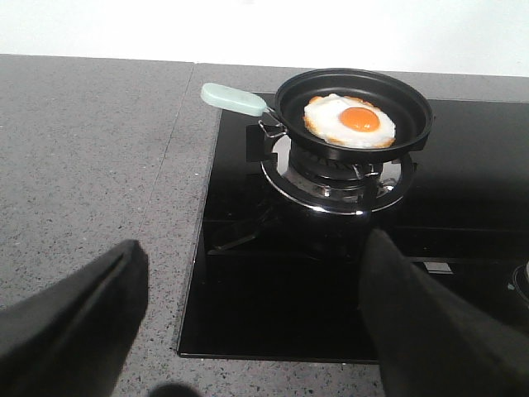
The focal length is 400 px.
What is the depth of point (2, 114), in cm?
55.5
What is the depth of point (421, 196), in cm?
45.0
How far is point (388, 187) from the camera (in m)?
0.45
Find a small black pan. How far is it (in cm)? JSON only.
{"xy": [397, 99], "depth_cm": 46.2}
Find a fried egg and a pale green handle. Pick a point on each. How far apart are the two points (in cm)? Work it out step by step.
Fried egg: at (348, 121), depth ~ 42.1 cm
Pale green handle: at (223, 97), depth ~ 37.9 cm
Gap across the image ~ 12.6 cm
Depth gap = 42.1 - 37.9 = 4.2 cm
Total distance = sqrt(gap across the image**2 + depth gap**2) = sqrt(12.6**2 + 4.2**2) = 13.3 cm
